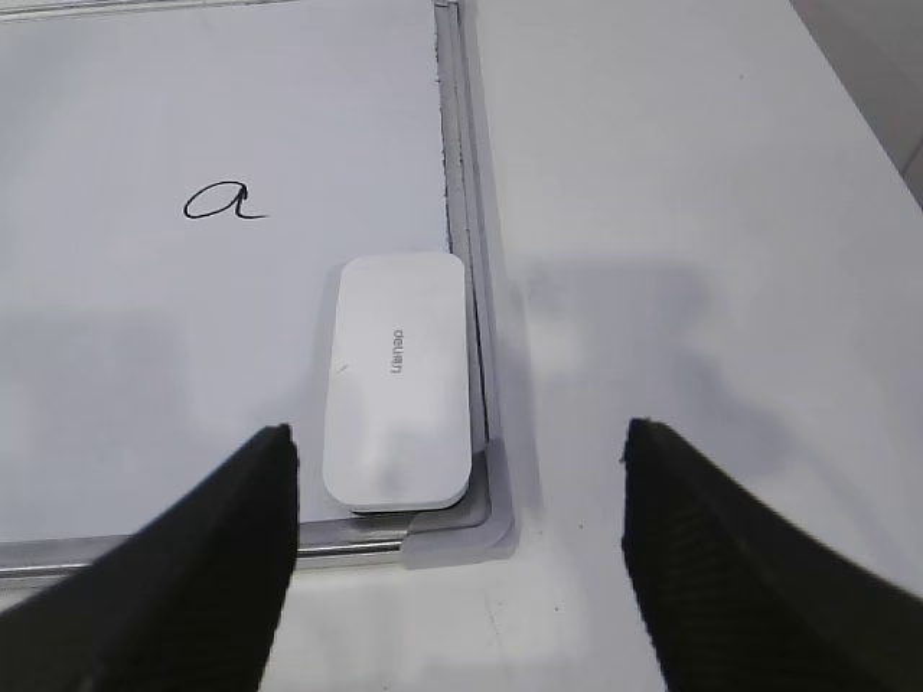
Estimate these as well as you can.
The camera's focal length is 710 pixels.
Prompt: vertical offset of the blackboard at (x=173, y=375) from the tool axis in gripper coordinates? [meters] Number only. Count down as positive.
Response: 0.097

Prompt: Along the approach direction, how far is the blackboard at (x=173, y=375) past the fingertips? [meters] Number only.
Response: 0.211

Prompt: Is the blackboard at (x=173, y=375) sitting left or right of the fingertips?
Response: left

